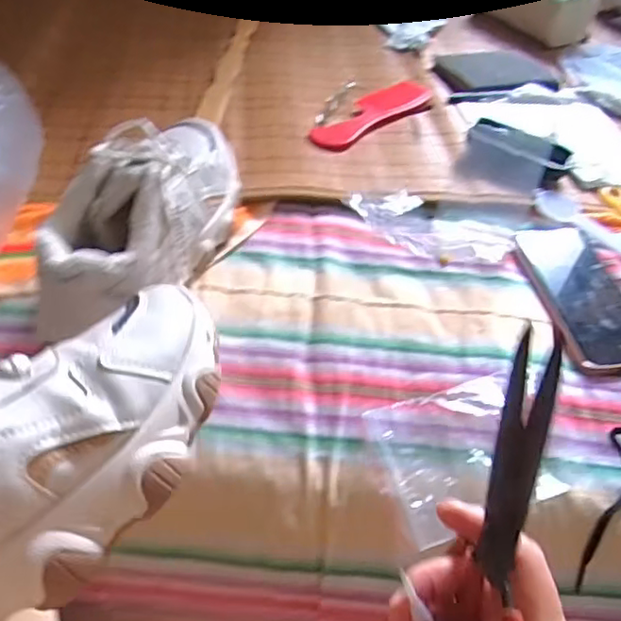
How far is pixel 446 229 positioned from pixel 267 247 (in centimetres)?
17.5

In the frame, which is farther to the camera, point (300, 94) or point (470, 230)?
point (300, 94)

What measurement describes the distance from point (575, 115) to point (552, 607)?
67.2cm

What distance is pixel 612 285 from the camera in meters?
0.58

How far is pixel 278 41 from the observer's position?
3.037 ft

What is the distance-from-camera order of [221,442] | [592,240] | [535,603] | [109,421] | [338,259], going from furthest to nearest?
[592,240] > [338,259] > [221,442] > [535,603] > [109,421]

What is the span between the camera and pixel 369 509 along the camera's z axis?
1.422 feet

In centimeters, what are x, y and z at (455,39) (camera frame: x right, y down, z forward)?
(22.7, -42.4, 97.8)

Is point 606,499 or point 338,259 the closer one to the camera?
point 606,499

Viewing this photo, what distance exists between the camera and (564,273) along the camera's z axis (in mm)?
584

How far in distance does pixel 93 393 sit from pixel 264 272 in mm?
313

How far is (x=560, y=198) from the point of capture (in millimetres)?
649

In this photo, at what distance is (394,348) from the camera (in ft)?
1.64

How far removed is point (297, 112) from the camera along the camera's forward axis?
0.75 metres

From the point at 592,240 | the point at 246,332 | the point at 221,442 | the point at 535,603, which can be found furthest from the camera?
the point at 592,240

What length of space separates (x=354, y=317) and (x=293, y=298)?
0.177ft

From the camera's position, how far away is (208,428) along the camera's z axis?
1.472 ft

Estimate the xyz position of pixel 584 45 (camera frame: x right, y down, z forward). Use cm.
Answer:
(45.6, -44.0, 104.0)

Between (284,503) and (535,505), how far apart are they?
0.592 feet

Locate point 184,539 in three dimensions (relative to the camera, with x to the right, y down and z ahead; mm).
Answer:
(-87, 158, 432)

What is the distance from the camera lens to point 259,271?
545 millimetres

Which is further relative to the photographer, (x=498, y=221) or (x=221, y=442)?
(x=498, y=221)

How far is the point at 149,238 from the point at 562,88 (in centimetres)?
68.6
